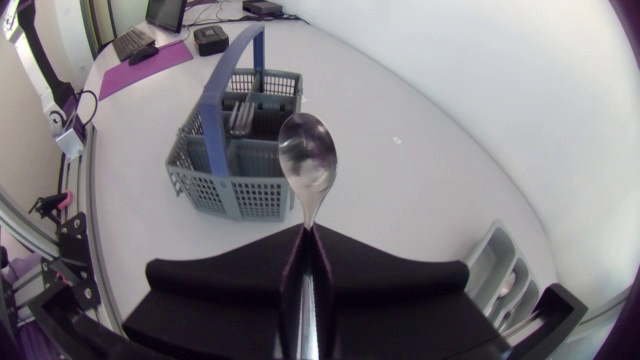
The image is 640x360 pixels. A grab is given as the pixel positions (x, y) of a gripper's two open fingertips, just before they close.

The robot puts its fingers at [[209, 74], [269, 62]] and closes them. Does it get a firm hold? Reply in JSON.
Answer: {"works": true}

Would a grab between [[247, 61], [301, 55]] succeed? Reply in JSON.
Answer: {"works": false, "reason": "finger_hits_object"}

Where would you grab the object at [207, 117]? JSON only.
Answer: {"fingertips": [[198, 97], [256, 85]]}

